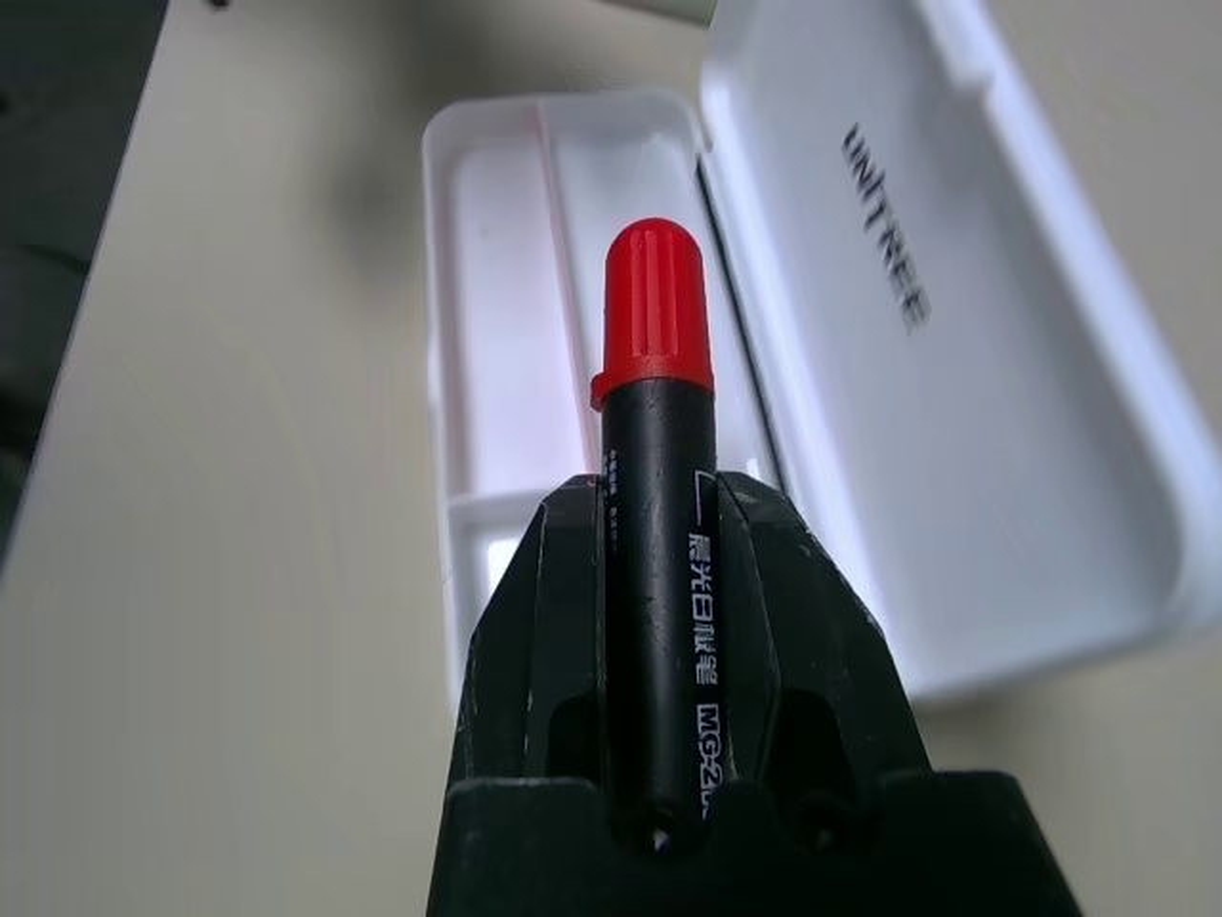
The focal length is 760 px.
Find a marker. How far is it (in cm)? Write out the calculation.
Pixel: (659, 480)
Opposite edges: (603, 539), (716, 534)
Apparent size = sqrt((716 - 603)^2 + (539 - 534)^2) = 113 px
Actual size: about 1.6 cm
Depth = focal length * actual size / apparent size = 760 * 1.6 / 113 = 10.8 cm
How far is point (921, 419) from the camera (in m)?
0.15
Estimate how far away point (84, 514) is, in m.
0.19
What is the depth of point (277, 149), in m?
0.24
